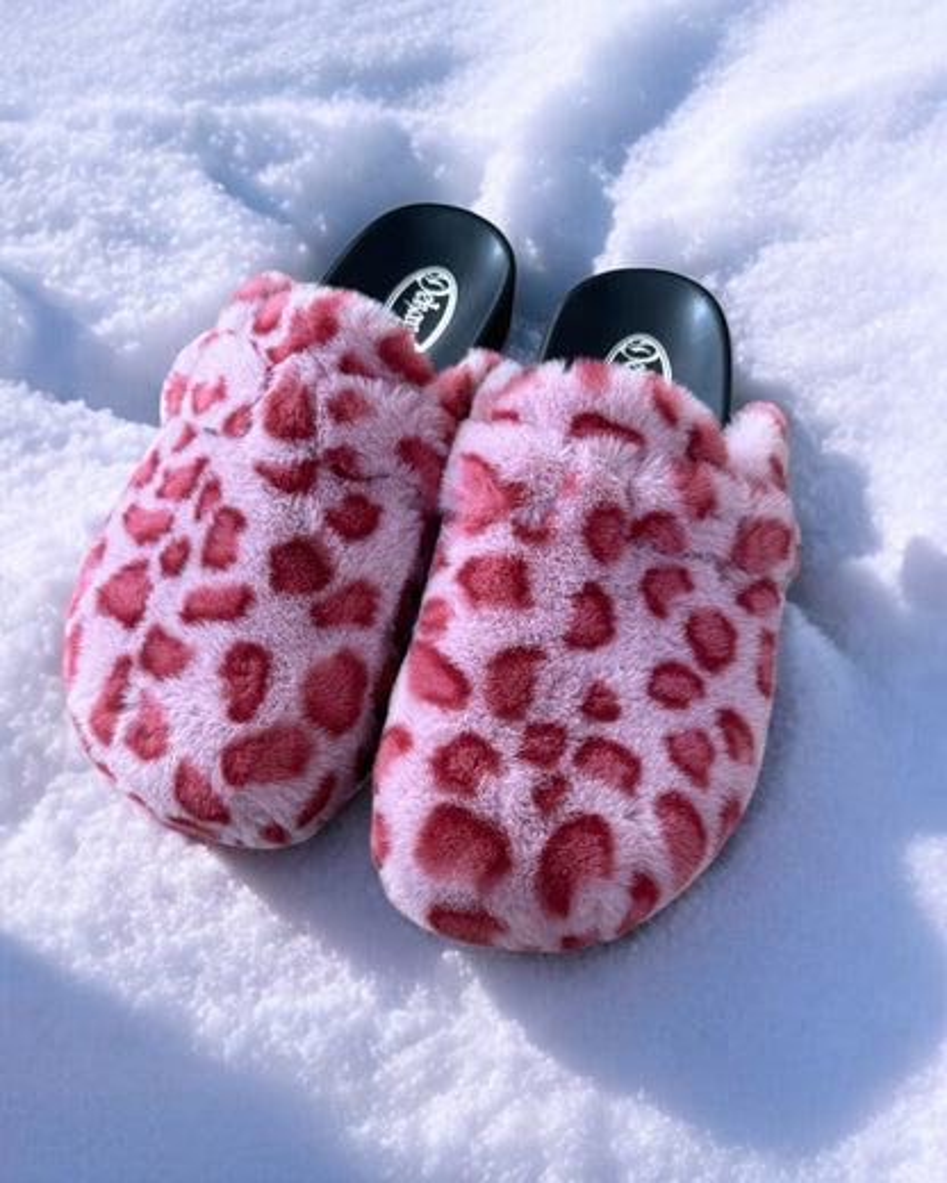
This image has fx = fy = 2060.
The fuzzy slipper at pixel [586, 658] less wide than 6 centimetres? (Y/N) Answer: N
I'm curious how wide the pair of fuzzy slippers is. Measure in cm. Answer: 21.8 centimetres
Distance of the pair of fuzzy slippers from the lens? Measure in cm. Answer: 66.1 centimetres
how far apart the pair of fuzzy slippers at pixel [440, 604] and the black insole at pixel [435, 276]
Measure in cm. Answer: 18.1 centimetres
